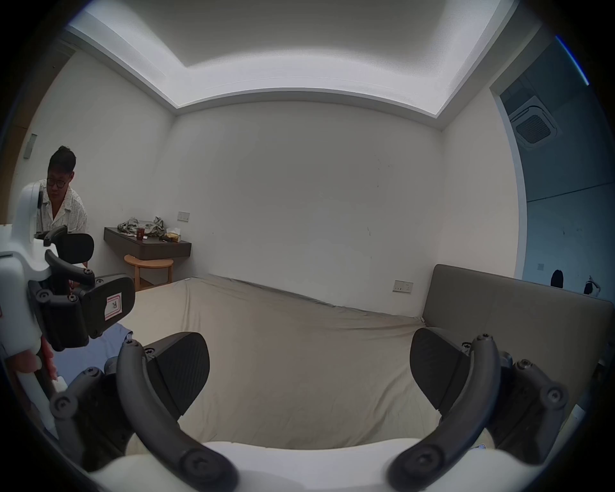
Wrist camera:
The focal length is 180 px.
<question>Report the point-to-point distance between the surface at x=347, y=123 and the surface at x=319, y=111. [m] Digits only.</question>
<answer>0.30</answer>
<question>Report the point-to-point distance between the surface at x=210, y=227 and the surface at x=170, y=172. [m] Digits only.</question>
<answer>0.98</answer>
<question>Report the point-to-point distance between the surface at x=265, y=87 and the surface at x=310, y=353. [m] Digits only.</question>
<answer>2.20</answer>
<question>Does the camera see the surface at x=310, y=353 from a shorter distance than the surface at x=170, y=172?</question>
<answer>yep</answer>
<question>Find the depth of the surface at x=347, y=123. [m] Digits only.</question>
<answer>1.41</answer>
